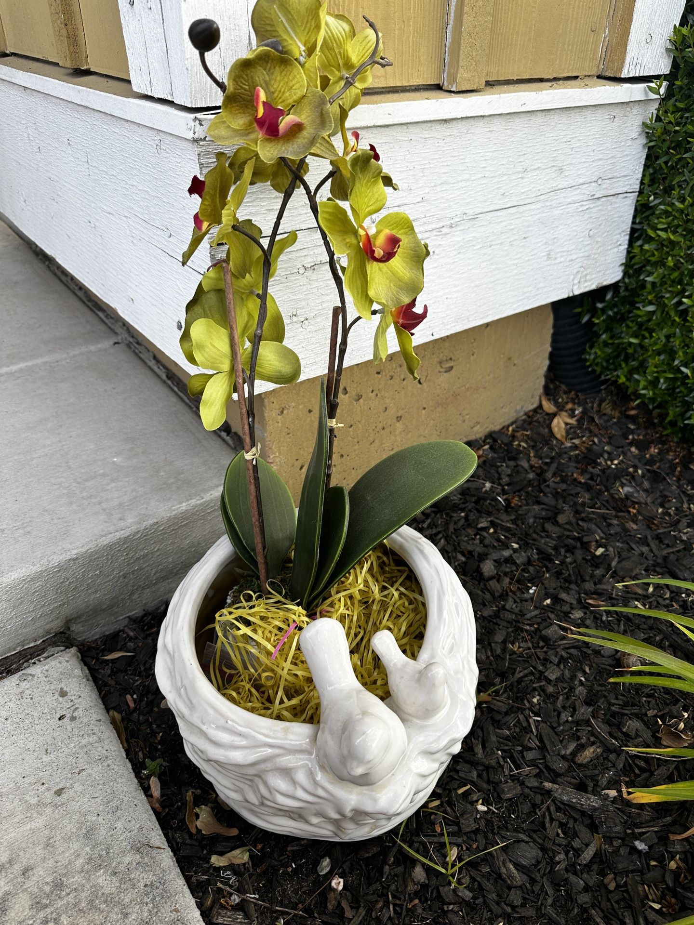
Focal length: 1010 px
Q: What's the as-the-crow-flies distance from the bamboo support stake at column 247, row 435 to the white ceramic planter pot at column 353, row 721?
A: 26 cm.
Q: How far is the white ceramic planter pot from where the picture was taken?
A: 79 cm.
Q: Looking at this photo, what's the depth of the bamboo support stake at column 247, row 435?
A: 88 cm.
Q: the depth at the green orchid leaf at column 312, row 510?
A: 92 cm.
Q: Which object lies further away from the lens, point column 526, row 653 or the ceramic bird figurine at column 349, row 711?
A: Point column 526, row 653.
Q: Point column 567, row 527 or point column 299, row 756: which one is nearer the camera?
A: Point column 299, row 756.
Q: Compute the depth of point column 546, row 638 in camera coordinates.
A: 120 cm.
